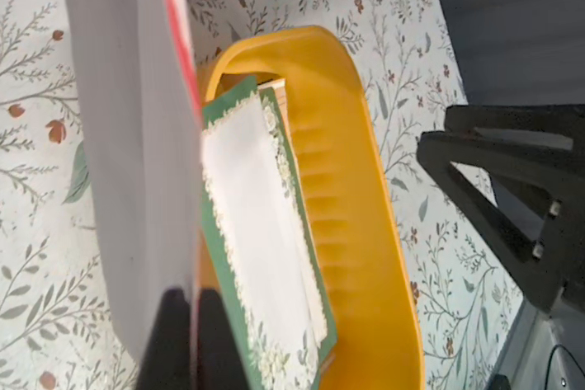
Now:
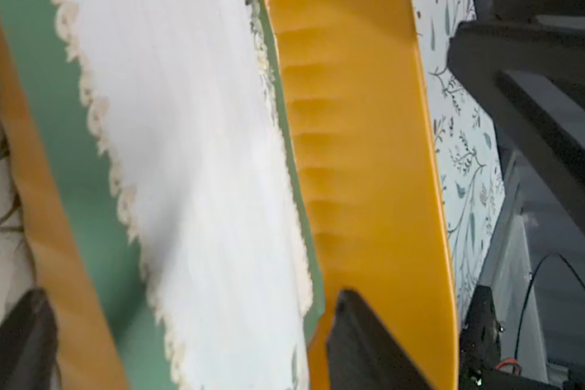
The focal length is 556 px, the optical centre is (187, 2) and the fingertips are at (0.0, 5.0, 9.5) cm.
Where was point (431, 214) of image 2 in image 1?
[397, 265]
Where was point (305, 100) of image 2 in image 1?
[317, 197]
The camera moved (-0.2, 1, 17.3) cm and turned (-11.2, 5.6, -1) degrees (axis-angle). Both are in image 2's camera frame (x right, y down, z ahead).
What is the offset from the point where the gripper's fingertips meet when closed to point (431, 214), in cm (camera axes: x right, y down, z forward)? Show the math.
Same point in image 1: (397, 265)
Lens distortion: small
Corrected for the turn = (397, 265) rotated by (11.2, -5.6, 1) degrees = (322, 139)
Disparity in x = 322 - 431 = -109 px
Pixels from centre = 322 - 187 = 135 px
Depth = (focal length * move right - pixels from centre * move ahead) / disparity = (556 * (-0.2) - 135 * 17.3) / (-109) = (-111.2 - 2335.5) / (-109) = -2446.7 / (-109) = 22.4 cm
Right of the camera ~ 9.9 cm
Down from the camera ~ 8.0 cm
Offset = (right, down, depth) - fingertips = (9.9, 8.0, 22.4) - (0.0, 5.0, 9.5) = (9.9, 3.0, 12.9) cm
If I closed now, would that point be between the fingertips? no
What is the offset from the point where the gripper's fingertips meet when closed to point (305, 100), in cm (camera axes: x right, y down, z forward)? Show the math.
Same point in image 1: (317, 197)
Lens distortion: small
Corrected for the turn = (317, 197) rotated by (11.2, -5.6, 1) degrees = (254, 81)
Disparity in x = 254 - 305 = -51 px
Pixels from centre = 254 - 187 = 67 px
Depth = (focal length * move right - pixels from centre * move ahead) / disparity = (556 * (-0.2) - 67 * 17.3) / (-51) = (-111.2 - 1159.1) / (-51) = -1270.3 / (-51) = 24.9 cm
Right of the camera ~ 5.3 cm
Down from the camera ~ 4.1 cm
Offset = (right, down, depth) - fingertips = (5.3, 4.1, 24.9) - (0.0, 5.0, 9.5) = (5.3, -0.9, 15.4) cm
If I closed now, would that point be between the fingertips? no
